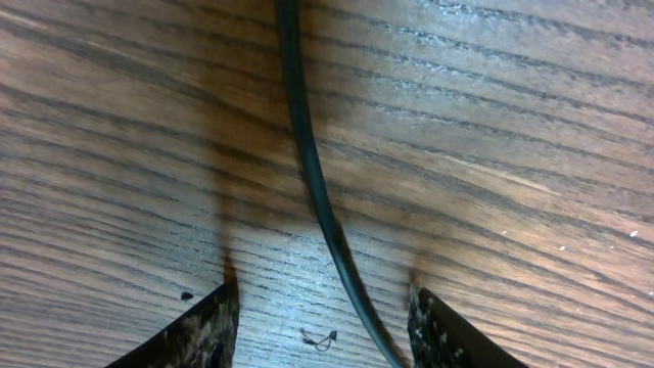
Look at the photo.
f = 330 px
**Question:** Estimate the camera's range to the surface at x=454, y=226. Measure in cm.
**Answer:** 8.9

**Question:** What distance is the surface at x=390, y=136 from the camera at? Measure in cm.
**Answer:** 7.7

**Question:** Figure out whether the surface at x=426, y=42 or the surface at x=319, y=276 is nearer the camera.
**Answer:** surface at x=426, y=42

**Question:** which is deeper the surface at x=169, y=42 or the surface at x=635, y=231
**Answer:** surface at x=635, y=231

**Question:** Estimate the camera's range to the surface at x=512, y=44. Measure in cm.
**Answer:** 7.0

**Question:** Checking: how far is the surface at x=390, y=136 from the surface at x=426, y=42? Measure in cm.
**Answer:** 2.1

